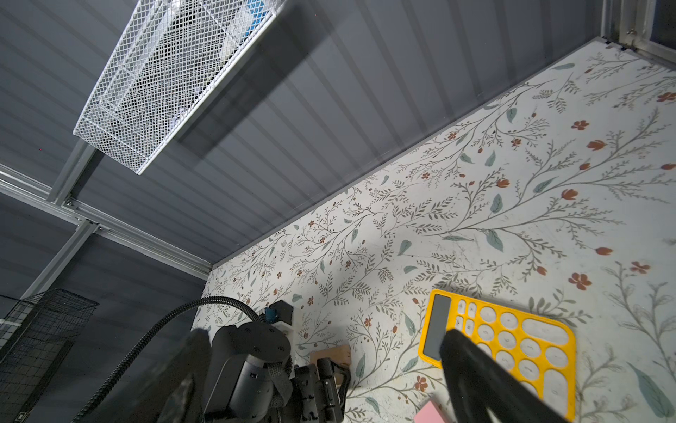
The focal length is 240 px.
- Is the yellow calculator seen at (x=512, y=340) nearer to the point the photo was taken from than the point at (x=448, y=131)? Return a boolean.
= True
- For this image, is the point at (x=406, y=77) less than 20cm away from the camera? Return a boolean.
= False
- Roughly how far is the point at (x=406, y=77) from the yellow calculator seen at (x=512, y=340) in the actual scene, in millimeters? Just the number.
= 415
